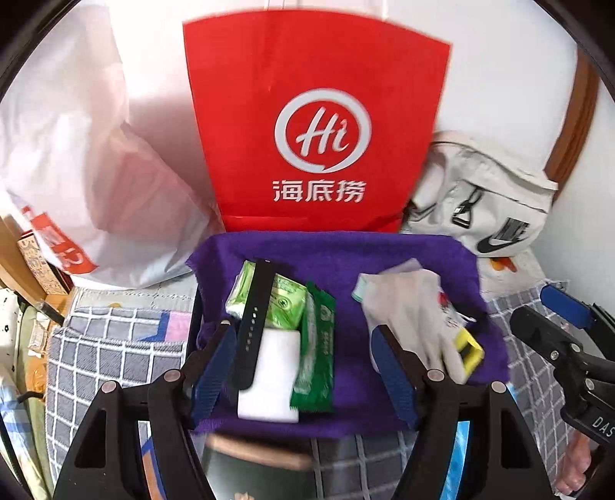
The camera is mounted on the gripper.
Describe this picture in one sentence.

Robot gripper fingers reach toward a purple tray holding several small items on a checked cloth, with bags standing behind it.

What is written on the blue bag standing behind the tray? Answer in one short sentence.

The bag is red, not blue, and it reads "Hi" with the Chinese characters 海底捞 below.

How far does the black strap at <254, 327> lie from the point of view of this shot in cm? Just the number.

20.1

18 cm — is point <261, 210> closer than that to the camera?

No

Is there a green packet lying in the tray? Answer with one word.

Yes

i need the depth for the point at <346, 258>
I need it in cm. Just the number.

28.6

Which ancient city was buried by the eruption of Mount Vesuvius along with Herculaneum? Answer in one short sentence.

Pompeii was buried along with Herculaneum in AD 79.

